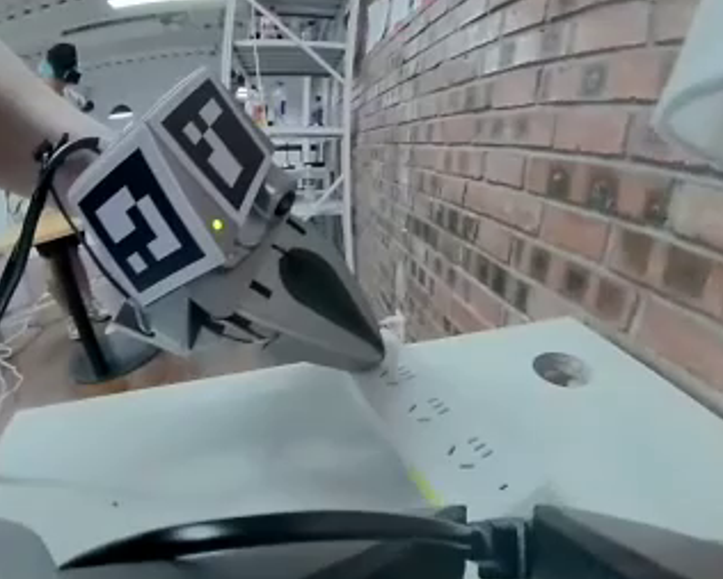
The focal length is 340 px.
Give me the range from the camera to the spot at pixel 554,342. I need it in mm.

Somewhere near 318 millimeters.

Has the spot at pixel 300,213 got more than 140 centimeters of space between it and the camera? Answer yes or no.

Yes

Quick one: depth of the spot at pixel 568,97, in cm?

Looks like 34.6 centimeters.

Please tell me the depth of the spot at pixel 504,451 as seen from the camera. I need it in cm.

Roughly 16.2 centimeters from the viewpoint.

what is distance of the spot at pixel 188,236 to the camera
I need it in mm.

Maybe 148 millimeters.

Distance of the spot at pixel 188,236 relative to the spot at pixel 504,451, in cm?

My estimate is 18.2 centimeters.

